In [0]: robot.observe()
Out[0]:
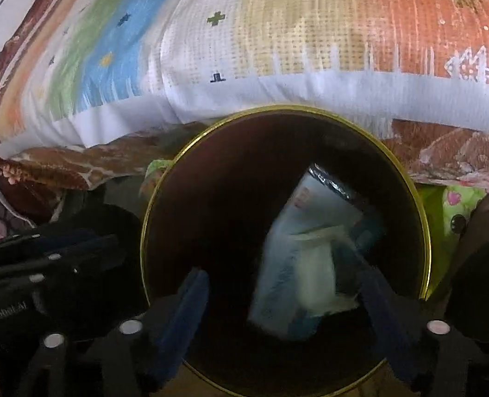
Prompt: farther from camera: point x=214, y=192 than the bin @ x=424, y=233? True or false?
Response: True

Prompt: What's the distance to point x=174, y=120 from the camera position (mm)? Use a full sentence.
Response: Seen from the camera, point x=174, y=120 lies at a depth of 268mm.

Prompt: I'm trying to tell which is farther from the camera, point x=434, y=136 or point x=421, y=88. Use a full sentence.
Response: Seen from the camera, of point x=434, y=136 and point x=421, y=88 the further one is point x=434, y=136.

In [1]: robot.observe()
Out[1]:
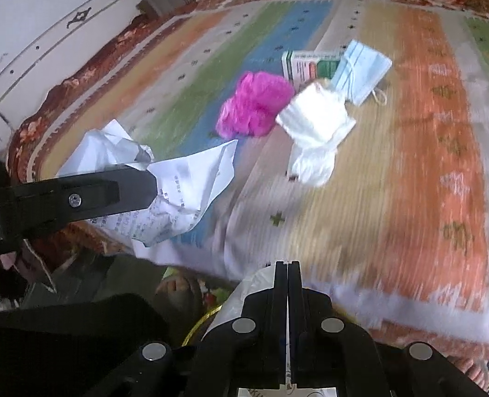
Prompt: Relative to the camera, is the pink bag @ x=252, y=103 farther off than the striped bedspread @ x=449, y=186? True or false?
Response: True

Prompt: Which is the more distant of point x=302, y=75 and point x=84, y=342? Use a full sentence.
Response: Of point x=302, y=75 and point x=84, y=342, the one farther from the camera is point x=302, y=75.

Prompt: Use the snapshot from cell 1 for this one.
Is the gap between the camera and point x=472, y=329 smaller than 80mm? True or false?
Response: False

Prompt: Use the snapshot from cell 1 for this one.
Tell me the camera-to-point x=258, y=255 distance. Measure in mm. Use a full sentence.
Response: Seen from the camera, point x=258, y=255 lies at a depth of 306mm.

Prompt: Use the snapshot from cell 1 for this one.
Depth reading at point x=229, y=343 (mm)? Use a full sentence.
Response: Along the camera's viewing axis, point x=229, y=343 is 72mm out.

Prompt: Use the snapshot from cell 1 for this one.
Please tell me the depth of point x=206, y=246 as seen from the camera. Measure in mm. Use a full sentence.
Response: From where the picture was taken, point x=206, y=246 is about 335mm away.

